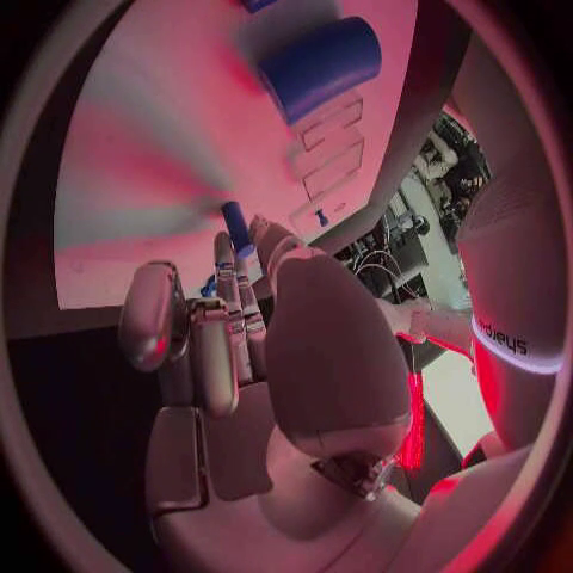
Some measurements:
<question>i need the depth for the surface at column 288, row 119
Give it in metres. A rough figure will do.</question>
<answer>Roughly 0.07 meters from the viewpoint.</answer>
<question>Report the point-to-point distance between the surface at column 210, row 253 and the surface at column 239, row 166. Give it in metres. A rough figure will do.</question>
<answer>Close to 0.11 meters.</answer>
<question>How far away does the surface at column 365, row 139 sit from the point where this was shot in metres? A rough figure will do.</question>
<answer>The depth is 0.14 meters.</answer>
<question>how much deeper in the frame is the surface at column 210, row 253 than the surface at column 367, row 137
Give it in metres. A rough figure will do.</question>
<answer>Just about 0.05 meters.</answer>
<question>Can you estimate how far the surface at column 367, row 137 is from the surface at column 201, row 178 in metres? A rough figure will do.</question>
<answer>Approximately 0.17 meters.</answer>
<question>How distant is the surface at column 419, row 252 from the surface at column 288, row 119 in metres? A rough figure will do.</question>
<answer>Close to 1.79 meters.</answer>
